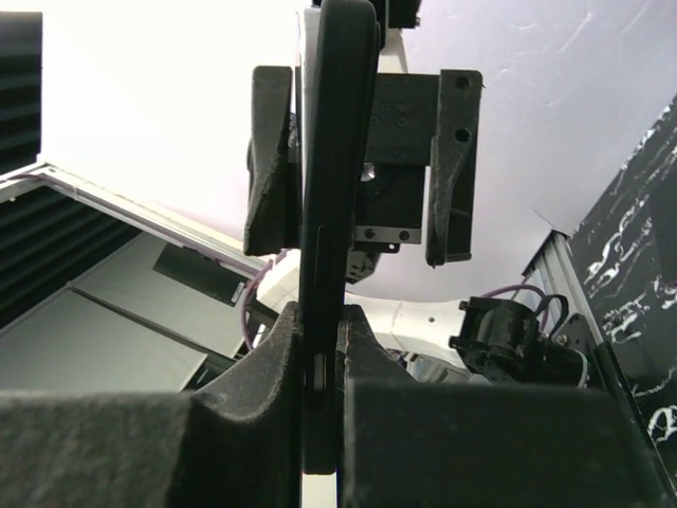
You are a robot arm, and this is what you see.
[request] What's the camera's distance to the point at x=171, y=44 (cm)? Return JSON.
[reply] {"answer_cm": 74.3}
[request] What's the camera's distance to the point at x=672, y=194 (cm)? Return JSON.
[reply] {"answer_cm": 48.0}
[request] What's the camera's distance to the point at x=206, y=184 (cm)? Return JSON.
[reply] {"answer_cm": 85.3}
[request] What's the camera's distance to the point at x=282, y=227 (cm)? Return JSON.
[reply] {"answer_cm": 21.2}
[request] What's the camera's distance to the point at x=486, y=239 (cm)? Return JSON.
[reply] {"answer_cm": 78.3}
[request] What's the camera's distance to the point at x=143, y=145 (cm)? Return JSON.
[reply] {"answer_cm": 84.7}
